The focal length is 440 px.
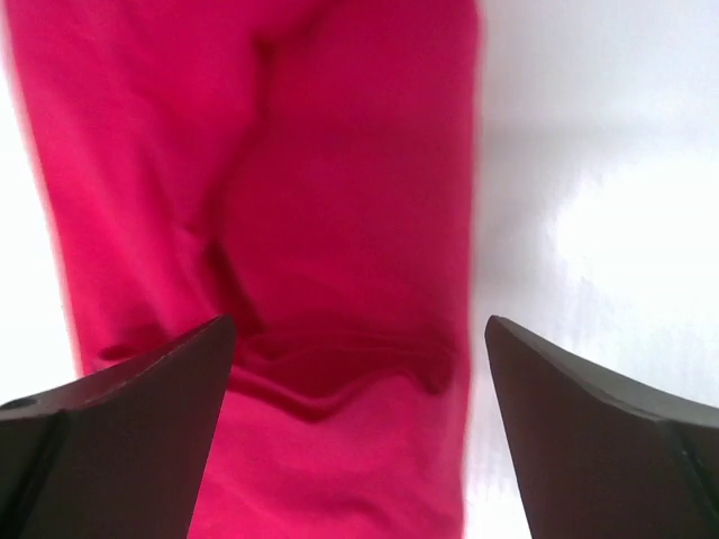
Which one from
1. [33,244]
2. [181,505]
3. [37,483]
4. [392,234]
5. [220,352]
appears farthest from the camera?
[33,244]

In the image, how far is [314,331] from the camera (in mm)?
189

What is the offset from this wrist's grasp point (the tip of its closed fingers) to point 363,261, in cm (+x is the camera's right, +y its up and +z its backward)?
(0.2, 2.3, -2.9)

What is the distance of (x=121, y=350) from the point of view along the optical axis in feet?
0.686

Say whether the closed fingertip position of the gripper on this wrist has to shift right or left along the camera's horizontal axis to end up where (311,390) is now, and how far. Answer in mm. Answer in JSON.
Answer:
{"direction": "left", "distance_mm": 20}

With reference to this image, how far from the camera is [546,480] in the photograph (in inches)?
4.06

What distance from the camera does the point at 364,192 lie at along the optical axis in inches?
6.77

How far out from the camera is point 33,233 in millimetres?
223

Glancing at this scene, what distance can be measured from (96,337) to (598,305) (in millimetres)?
230

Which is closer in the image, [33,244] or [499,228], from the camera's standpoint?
[499,228]

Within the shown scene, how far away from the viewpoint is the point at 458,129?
16.0 centimetres

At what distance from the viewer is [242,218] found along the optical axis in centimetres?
18.4

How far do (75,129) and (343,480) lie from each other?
196 millimetres

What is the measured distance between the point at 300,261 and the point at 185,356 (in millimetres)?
78

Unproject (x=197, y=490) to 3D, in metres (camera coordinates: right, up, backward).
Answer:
(-0.045, -0.059, -0.120)

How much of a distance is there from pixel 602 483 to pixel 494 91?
0.447 ft

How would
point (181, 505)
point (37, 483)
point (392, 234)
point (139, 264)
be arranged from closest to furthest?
point (37, 483) < point (181, 505) < point (392, 234) < point (139, 264)

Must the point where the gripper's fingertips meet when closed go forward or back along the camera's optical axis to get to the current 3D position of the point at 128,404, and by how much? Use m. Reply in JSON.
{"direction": "back", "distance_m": 0.065}

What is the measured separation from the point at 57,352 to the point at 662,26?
0.315 m

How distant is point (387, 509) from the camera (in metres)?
0.206

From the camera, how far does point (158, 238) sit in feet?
0.630

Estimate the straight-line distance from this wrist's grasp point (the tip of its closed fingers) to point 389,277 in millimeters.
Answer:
36

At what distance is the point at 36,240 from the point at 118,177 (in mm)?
75

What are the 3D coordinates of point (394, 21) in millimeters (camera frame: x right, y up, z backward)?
(12, 88, -150)

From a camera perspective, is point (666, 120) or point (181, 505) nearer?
point (181, 505)

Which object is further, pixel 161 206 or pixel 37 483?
pixel 161 206

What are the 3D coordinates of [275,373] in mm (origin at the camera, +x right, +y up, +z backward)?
(-37, -43, -191)
